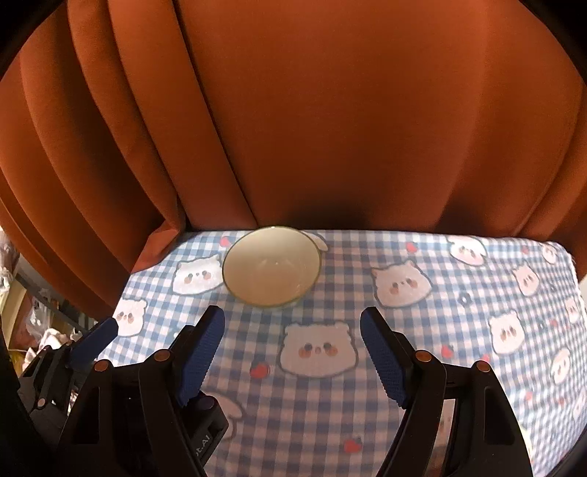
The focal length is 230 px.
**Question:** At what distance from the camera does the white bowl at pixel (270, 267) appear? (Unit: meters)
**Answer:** ~0.321 m

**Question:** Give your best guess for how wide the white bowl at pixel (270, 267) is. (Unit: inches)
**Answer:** ~4.9 in

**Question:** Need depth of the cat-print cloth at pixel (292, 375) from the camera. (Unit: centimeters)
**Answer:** ~25.3 cm

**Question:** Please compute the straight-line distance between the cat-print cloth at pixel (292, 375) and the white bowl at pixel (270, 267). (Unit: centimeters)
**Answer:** ~15.2 cm

